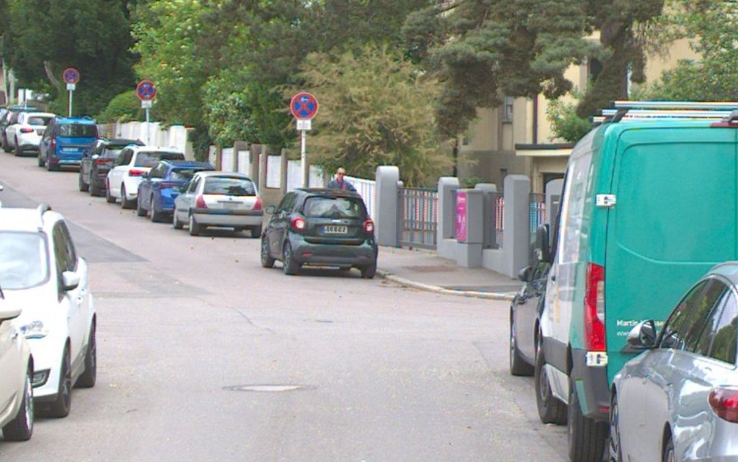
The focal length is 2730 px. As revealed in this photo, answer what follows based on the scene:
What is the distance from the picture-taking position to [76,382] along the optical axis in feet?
71.8

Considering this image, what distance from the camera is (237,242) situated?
186 ft

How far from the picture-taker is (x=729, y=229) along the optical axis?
58.1 ft

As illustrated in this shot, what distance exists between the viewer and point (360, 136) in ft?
209

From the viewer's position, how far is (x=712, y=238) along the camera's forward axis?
58.2 ft

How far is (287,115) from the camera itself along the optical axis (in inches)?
2800

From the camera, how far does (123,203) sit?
72.5 metres

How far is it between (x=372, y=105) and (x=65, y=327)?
4344cm

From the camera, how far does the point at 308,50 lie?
66.3m

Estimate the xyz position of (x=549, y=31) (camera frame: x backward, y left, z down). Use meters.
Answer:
(-46.85, -3.09, -3.39)

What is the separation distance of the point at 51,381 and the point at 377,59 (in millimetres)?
44425

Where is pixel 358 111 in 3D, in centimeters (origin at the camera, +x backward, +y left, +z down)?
(-6518, 26, -284)

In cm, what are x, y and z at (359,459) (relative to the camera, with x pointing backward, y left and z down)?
(-1848, 6, 153)

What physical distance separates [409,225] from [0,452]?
41253 mm

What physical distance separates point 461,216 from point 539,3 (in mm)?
9883

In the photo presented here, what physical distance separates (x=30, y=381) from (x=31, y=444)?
4.71ft

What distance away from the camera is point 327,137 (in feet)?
226
